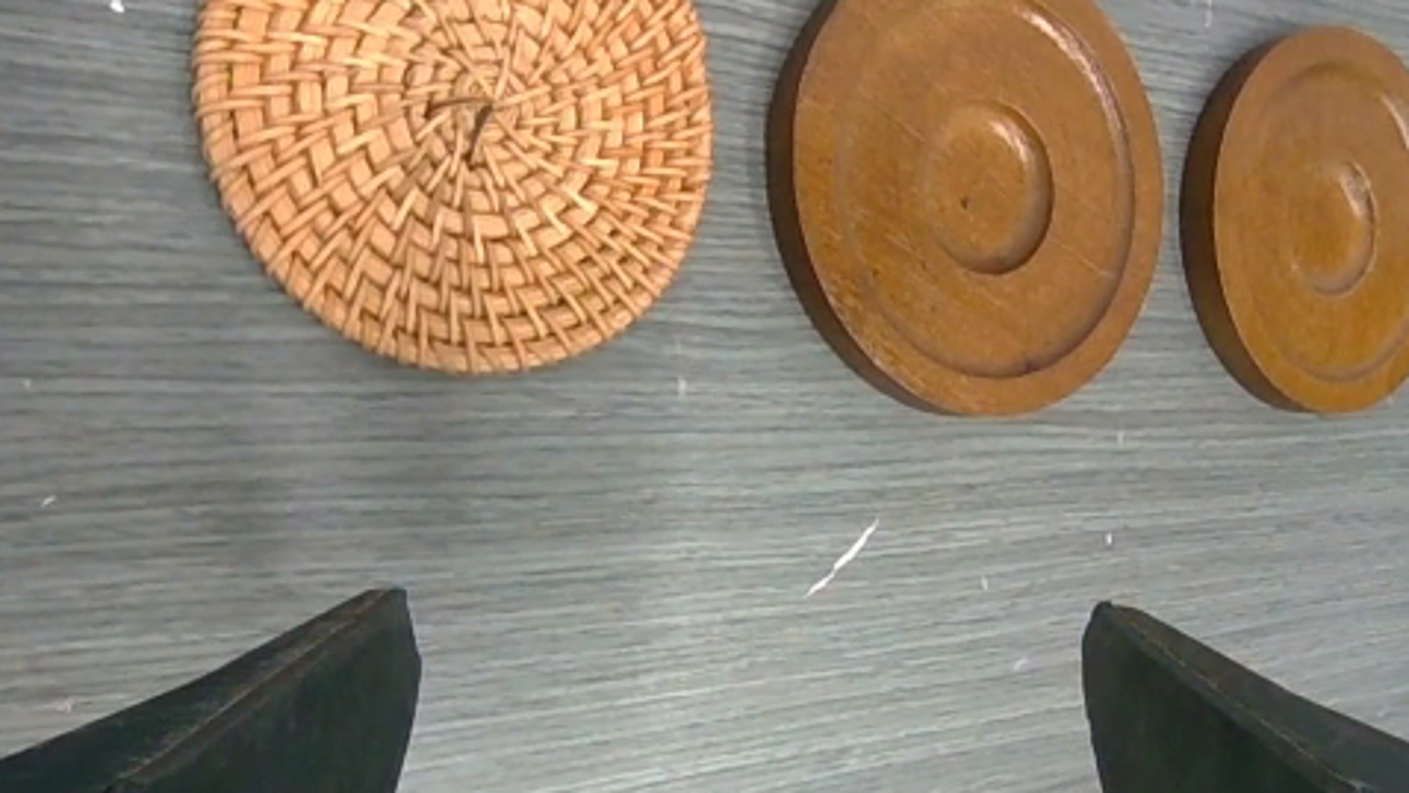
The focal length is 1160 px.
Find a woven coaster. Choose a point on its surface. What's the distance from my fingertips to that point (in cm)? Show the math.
Where the fingertips would meet: pixel (747, 620), depth ≈ 14.9 cm
Woven coaster: pixel (452, 98), depth ≈ 21.2 cm
Ahead = object depth − fingertip depth = 21.2 − 14.9 = 6.3 cm
Right of the fingertips ≈ -5.5 cm
Down from the fingertips ≈ -8.9 cm
Straight-line distance = √(ahead² + right² + down²) = √(6.3² + (-5.5)² + (-8.9)²) = 12.2 cm
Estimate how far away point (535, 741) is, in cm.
23.2
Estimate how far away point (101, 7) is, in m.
0.189
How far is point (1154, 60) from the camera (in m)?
0.303
